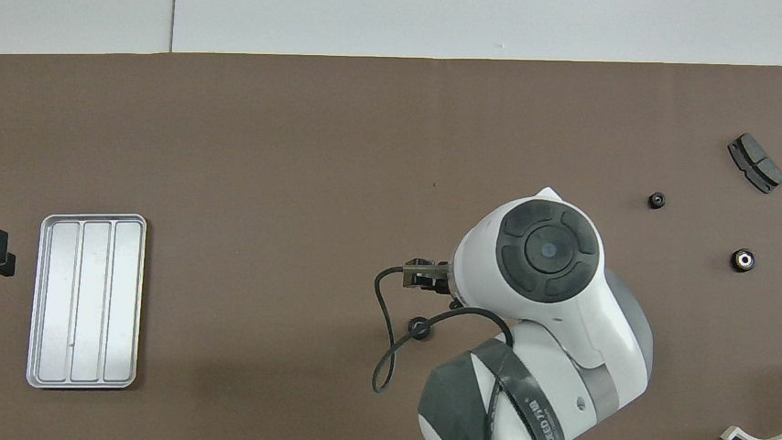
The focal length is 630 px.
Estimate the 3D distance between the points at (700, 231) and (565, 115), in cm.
25.8
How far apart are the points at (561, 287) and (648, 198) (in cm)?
55.6
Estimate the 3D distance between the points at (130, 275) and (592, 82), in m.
0.720
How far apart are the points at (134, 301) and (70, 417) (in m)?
0.177
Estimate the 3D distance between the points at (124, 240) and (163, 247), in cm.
5.7
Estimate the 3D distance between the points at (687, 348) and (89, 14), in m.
1.004
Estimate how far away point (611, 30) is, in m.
0.945
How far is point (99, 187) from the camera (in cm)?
89.5
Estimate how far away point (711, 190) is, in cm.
90.0
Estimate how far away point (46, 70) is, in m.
0.929
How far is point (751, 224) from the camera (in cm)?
89.6
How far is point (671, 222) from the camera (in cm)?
89.6
